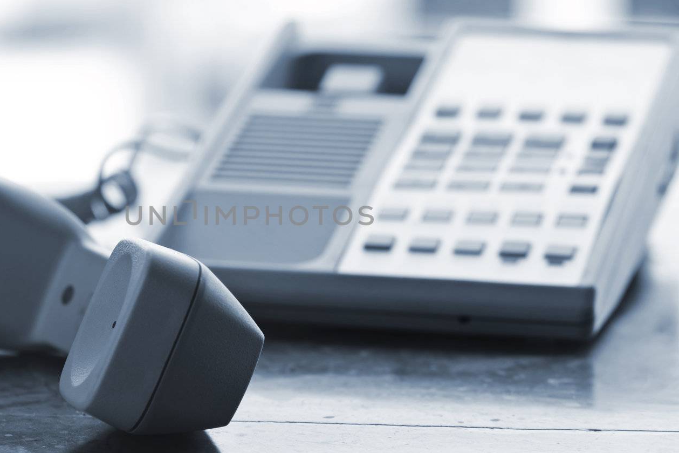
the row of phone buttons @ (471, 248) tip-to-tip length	9.1 centimeters.
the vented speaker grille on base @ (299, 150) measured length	7.6 centimeters.
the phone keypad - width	10.7 centimeters.
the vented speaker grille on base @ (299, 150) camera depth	84.6 centimeters.
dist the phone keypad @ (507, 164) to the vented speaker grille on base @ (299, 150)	10.2 centimeters.
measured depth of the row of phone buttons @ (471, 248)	75.4 centimeters.
